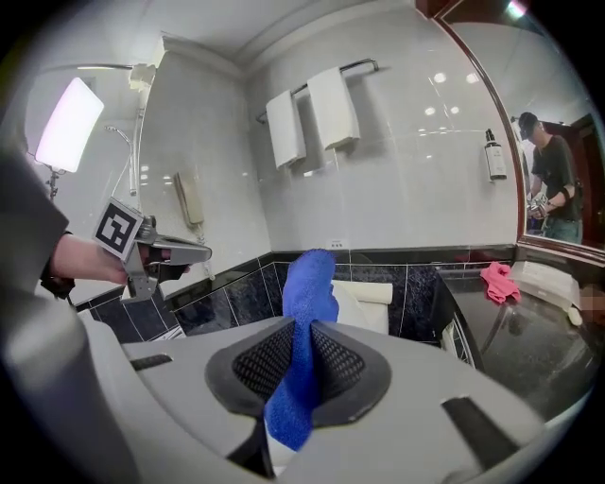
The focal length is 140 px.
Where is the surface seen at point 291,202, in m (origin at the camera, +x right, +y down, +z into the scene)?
(-0.057, -0.205, 0.673)

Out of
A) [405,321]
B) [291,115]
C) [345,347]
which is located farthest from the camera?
[405,321]

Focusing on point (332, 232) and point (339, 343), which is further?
point (332, 232)

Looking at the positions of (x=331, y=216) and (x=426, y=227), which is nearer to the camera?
(x=426, y=227)

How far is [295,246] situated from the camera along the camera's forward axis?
730 millimetres

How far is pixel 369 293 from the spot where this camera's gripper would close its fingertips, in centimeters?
50.7

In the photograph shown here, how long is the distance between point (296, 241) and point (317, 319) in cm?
62.2

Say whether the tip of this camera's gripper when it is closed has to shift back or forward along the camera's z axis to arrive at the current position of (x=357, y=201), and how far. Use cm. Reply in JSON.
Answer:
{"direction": "forward", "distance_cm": 41.1}

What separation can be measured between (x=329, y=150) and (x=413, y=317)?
79.0 cm

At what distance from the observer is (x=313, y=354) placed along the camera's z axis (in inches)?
3.76

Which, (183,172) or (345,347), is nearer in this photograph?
(345,347)

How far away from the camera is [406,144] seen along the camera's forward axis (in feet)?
1.212

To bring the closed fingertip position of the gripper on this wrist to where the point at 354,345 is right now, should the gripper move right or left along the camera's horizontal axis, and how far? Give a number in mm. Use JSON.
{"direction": "right", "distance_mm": 36}

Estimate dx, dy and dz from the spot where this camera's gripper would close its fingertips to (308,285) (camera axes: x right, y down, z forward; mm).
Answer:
(11, -20, 8)

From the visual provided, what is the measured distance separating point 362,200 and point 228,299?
70.5 cm

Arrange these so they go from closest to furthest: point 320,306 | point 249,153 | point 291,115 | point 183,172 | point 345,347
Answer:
1. point 345,347
2. point 320,306
3. point 183,172
4. point 291,115
5. point 249,153

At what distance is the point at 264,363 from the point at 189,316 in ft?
1.932

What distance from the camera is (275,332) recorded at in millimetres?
82

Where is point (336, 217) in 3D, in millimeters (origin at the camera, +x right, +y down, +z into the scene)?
(136, -113, 581)

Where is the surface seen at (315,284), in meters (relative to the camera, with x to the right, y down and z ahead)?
(0.010, 0.032, 0.116)

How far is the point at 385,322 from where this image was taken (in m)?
0.461

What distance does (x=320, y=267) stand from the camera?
0.125 m

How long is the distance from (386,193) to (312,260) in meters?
0.480

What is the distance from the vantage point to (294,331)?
0.100m

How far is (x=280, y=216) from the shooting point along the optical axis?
0.731m

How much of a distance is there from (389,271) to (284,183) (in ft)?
2.028

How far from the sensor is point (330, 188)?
55.9cm
